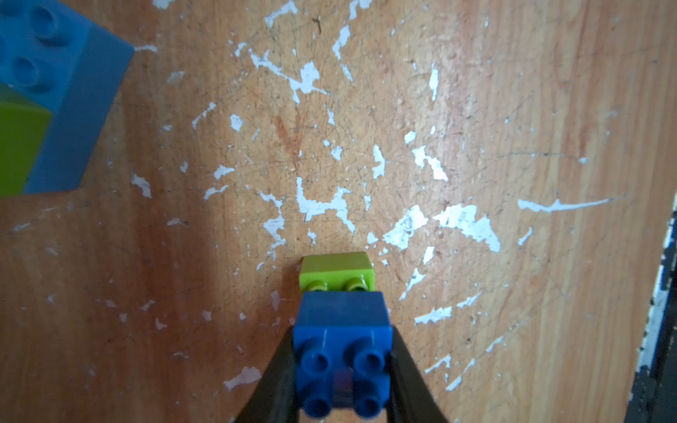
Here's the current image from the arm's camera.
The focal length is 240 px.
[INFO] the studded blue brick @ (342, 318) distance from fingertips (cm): 2
